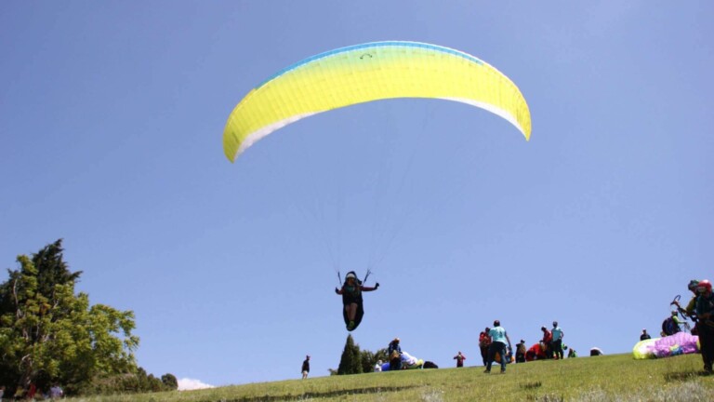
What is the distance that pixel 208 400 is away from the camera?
38.8 feet

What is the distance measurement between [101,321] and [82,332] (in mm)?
1275

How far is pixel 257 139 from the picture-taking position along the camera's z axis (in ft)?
47.3

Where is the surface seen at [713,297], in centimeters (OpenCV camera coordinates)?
(634, 171, 926)

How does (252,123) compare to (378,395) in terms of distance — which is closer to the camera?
(378,395)

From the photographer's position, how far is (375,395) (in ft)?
33.2

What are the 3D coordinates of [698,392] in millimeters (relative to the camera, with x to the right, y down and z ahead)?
(4398, 2459, 6703)

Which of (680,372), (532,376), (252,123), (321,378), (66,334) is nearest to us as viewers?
(680,372)

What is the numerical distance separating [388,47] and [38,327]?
2803 centimetres

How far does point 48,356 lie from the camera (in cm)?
2905

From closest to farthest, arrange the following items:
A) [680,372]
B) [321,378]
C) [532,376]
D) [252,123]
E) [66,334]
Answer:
1. [680,372]
2. [532,376]
3. [252,123]
4. [321,378]
5. [66,334]

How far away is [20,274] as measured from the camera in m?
34.0

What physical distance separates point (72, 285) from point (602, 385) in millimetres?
36501

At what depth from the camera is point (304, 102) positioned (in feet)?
44.6

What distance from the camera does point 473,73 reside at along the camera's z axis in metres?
13.1

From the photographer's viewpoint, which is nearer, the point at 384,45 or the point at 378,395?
the point at 378,395

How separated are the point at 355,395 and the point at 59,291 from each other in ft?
97.7

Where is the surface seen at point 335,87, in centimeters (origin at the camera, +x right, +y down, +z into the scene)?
(-56, -291, 1342)

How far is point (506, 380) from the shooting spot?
1136cm

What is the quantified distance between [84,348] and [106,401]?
20.4m

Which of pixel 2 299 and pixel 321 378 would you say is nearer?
pixel 321 378

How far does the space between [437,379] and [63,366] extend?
1047 inches

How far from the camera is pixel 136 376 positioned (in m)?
44.3
